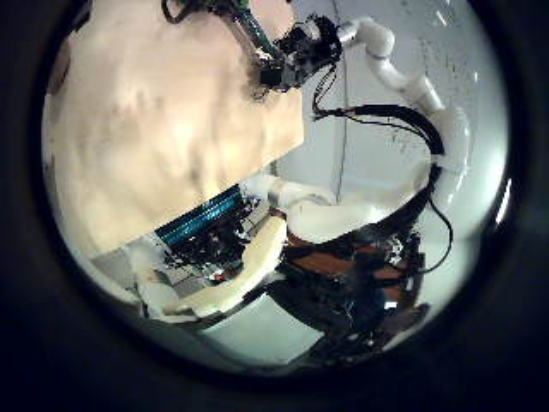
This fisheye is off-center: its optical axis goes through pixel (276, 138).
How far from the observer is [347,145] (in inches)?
40.74

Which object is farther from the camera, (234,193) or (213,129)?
(234,193)

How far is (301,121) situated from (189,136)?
0.54 metres

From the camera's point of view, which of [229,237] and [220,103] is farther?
[229,237]

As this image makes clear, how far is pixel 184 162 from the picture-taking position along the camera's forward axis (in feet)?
0.85

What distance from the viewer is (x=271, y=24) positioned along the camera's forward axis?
41.1cm

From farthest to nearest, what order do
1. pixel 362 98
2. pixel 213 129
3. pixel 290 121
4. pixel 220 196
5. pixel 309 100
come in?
pixel 309 100
pixel 362 98
pixel 290 121
pixel 220 196
pixel 213 129

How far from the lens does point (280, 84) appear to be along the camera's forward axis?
28.4 cm

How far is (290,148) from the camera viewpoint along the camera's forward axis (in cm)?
63.1

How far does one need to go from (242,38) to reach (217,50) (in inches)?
4.22

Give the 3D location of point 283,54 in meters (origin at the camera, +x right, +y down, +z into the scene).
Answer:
(0.021, -0.231, 0.314)

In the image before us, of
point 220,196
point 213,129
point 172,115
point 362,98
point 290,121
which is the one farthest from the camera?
point 362,98

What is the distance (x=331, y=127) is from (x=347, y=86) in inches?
14.63

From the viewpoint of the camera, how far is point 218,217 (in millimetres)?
404

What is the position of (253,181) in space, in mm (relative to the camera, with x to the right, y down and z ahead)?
(-83, 150, 449)

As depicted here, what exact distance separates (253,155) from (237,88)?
0.22 metres

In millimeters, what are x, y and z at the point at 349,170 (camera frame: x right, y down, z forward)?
(665, 290, 1075)

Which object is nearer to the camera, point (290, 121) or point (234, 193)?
point (234, 193)

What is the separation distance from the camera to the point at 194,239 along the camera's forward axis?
328 millimetres

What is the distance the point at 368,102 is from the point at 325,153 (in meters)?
0.60

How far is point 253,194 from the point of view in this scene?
44.5 centimetres

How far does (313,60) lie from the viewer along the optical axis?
308 millimetres

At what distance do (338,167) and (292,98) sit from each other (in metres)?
0.88
